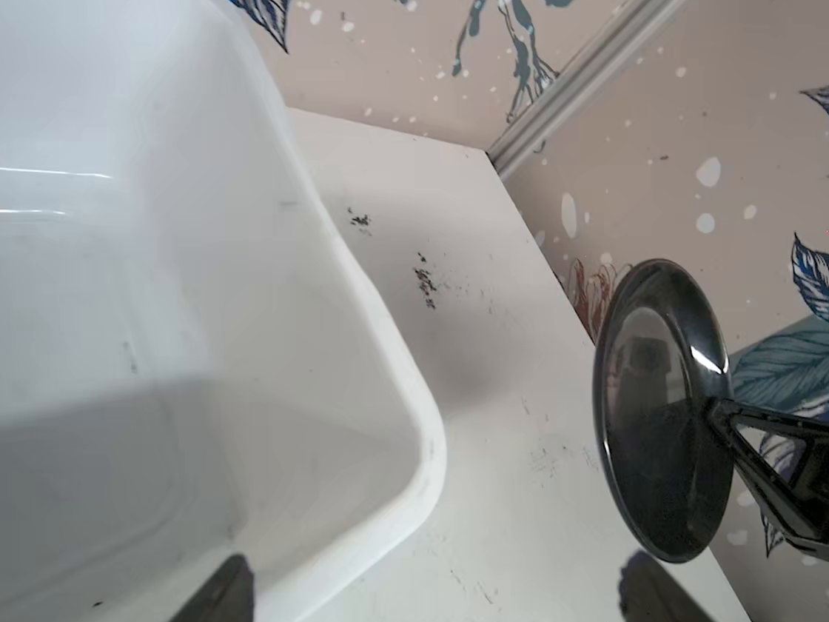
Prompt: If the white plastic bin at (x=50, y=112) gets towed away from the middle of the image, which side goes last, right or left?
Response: right

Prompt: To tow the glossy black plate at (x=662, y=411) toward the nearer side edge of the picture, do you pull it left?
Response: no

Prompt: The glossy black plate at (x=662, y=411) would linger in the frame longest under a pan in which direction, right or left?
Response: right

